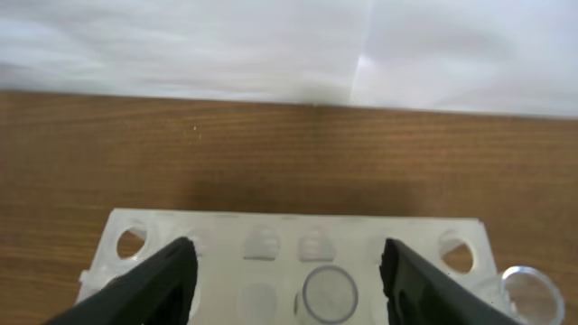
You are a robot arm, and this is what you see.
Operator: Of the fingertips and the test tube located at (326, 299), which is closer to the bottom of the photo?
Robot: The test tube located at (326, 299) is closer to the bottom edge than the fingertips.
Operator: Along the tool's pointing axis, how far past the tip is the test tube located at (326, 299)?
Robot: Approximately 0.5 in.
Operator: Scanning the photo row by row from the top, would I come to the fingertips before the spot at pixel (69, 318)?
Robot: Yes.
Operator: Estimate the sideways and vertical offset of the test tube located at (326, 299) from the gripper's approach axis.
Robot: It's 0.6 in right and 1.5 in down in the gripper's frame.
